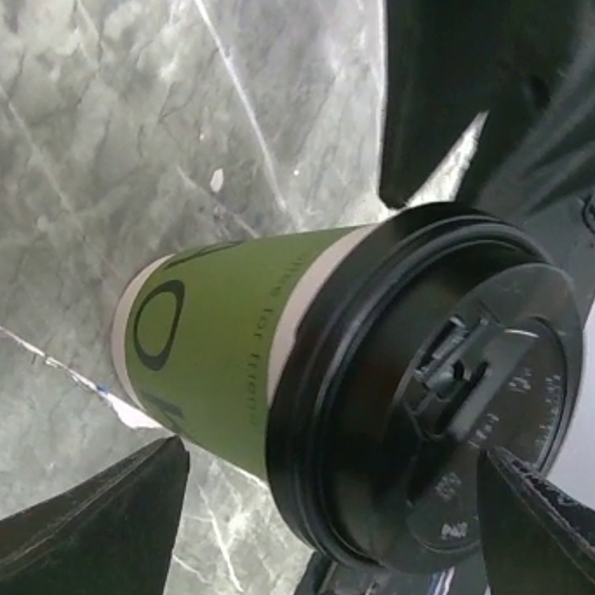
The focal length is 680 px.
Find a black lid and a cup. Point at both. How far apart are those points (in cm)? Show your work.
Black lid: pixel (437, 352), depth ≈ 13.1 cm
Cup: pixel (348, 364), depth ≈ 13.4 cm
Gap in the image plane ≈ 1.7 cm
Depth gap = 13.4 - 13.1 = 0.3 cm
Total distance = sqrt(gap in the image plane^2 + depth gap^2) = sqrt(1.7^2 + 0.3^2) = 1.7 cm
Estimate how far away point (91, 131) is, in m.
0.207
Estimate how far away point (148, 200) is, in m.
0.224
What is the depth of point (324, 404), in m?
0.135
